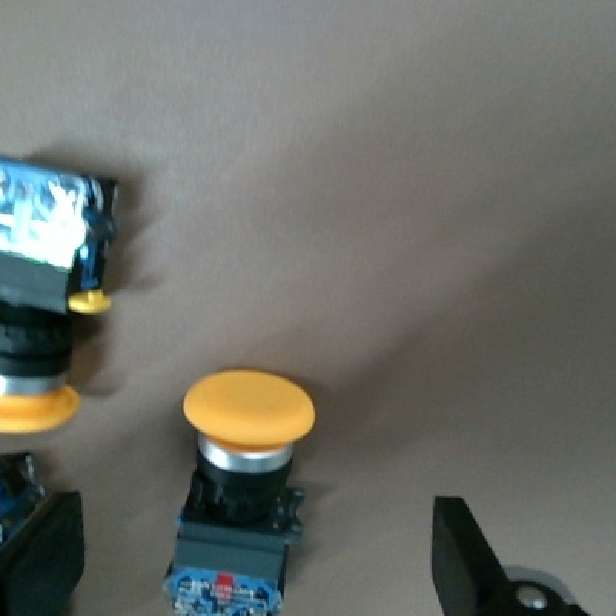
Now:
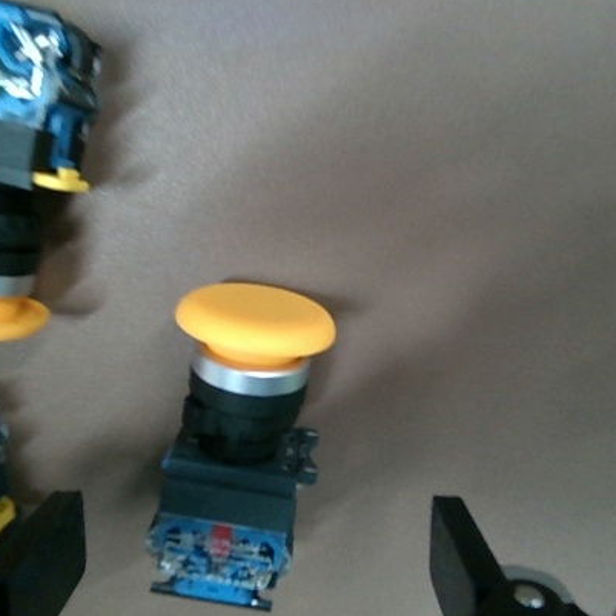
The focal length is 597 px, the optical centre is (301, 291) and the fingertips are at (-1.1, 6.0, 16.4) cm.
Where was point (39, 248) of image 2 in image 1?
[70, 346]
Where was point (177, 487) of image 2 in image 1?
[187, 545]
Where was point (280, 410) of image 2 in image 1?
[270, 483]
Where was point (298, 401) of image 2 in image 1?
[285, 473]
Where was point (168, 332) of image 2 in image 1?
[177, 409]
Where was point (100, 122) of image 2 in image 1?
[118, 241]
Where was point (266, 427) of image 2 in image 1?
[259, 496]
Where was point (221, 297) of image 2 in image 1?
[221, 390]
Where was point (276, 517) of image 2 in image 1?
[269, 567]
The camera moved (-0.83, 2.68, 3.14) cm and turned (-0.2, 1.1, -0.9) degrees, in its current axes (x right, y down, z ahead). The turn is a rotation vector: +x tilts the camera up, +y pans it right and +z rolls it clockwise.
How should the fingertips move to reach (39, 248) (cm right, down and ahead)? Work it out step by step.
Same point in image 1: (70, 346)
Lens distortion: small
Corrected for the turn = (70, 346) rotated by (0.2, -1.1, 0.9) degrees = (56, 341)
Shift in y = 341 - 248 = 93 px
Pixels from centre = 341 - 291 = 50 px
Depth = (focal length * move down - pixels from centre * move ahead) / shift = (597 * 2.68 - 50 * 3.14) / 93 = (1599.96 - 157) / 93 = 1442.96 / 93 = 15.5 cm
Right of the camera = (x - centre x) * depth / focal length = (39 - 301) * 15.5 / 597 = -6.8 cm
Down from the camera = (y - centre y) * depth / focal length = (248 - 291) * 15.5 / 597 = -1.1 cm
From the fingertips = (right, down, depth) - fingertips = (-6.8, -1.1, 15.5) - (-1.1, 6.0, 16.4) = (-5.7, -7.1, -0.9) cm
Between the fingers? no
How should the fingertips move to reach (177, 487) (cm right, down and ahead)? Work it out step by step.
Same point in image 1: (187, 545)
Lens distortion: small
Corrected for the turn = (187, 545) rotated by (0.2, -1.1, 0.9) degrees = (171, 542)
Shift in y = 542 - 487 = 55 px
Pixels from centre = 542 - 291 = 251 px
Depth = (focal length * move down - pixels from centre * move ahead) / shift = (597 * 2.68 - 251 * 3.14) / 55 = (1599.96 - 788.14) / 55 = 811.82 / 55 = 14.8 cm
Right of the camera = (x - centre x) * depth / focal length = (177 - 301) * 14.8 / 597 = -3.1 cm
Down from the camera = (y - centre y) * depth / focal length = (487 - 291) * 14.8 / 597 = 4.9 cm
From the fingertips = (right, down, depth) - fingertips = (-3.1, 4.9, 14.8) - (-1.1, 6.0, 16.4) = (-2.0, -1.1, -1.6) cm
Between the fingers? maybe
